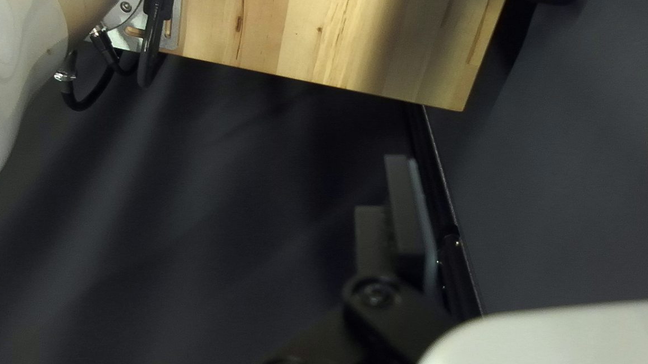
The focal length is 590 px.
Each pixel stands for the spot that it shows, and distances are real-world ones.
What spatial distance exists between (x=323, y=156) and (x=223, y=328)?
30.0cm

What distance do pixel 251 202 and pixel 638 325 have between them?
68.3 centimetres

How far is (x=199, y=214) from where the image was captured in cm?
71.8

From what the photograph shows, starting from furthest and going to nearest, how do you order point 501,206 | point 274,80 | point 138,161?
point 274,80 → point 138,161 → point 501,206

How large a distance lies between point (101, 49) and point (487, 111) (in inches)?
17.58

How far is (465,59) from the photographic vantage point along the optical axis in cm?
56.8

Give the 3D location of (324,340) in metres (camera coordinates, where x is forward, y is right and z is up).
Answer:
(0.101, 0.000, -0.027)

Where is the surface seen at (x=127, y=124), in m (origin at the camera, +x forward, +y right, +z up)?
(0.805, -0.262, 0.077)

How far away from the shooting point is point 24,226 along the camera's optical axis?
664 mm

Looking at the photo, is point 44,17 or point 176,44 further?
point 176,44

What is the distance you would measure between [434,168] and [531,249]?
0.26m

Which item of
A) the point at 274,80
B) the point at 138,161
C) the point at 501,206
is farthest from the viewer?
the point at 274,80

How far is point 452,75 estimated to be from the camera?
578mm

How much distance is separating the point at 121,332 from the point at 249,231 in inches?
7.28

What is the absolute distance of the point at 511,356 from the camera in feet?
0.24

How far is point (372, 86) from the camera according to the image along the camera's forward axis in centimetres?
58.4

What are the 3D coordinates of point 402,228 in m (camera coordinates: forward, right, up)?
(0.115, 0.015, -0.009)

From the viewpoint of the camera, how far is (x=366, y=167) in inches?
32.56

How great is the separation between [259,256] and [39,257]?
0.766 ft

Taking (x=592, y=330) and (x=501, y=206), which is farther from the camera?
(x=501, y=206)

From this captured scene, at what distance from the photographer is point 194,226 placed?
2.310 ft

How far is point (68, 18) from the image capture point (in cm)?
40.2

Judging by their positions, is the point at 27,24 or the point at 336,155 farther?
the point at 336,155
